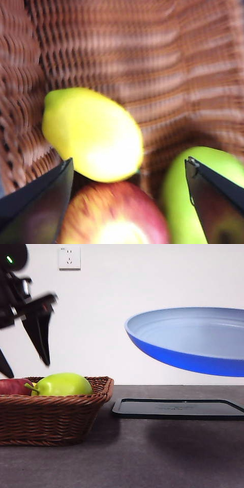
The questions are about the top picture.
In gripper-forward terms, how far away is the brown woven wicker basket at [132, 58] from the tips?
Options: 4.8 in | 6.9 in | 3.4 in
4.8 in
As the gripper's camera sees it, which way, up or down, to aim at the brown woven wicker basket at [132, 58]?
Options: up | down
up
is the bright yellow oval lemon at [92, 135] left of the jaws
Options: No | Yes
Yes
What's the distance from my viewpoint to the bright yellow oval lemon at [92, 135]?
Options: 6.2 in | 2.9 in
6.2 in
